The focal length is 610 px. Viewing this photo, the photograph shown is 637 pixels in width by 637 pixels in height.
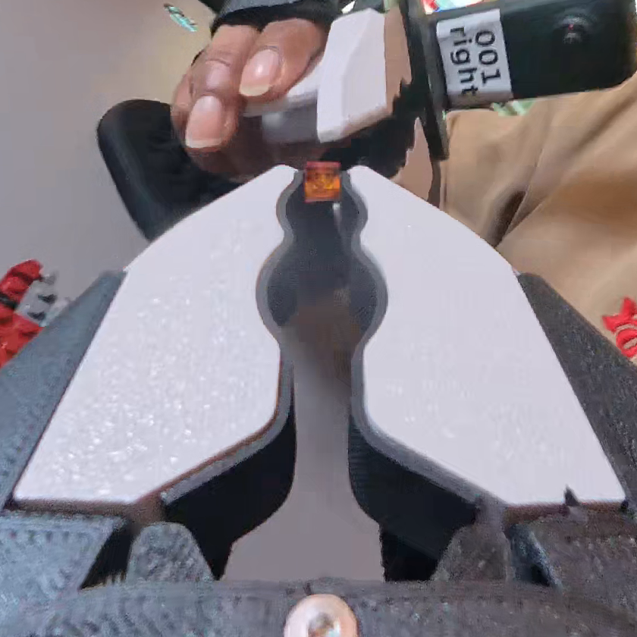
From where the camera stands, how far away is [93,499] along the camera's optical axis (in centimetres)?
6.8

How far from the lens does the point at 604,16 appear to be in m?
0.22

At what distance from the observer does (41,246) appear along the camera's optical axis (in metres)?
0.24

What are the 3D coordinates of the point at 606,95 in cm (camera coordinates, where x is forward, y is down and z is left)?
(34.9, -13.7, -17.5)

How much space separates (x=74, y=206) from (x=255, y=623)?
9.82 inches

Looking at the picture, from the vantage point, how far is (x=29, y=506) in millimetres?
68

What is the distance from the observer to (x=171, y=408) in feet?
0.25

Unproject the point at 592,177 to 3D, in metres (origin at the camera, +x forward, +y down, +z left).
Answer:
(0.339, -0.084, -0.158)

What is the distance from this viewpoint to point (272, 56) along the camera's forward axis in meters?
0.18

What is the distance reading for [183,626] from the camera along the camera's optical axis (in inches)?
2.18

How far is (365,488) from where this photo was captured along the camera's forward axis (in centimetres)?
8.0

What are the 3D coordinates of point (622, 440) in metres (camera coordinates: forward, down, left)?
(0.073, 0.013, -0.035)

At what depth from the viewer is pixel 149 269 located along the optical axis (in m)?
0.10
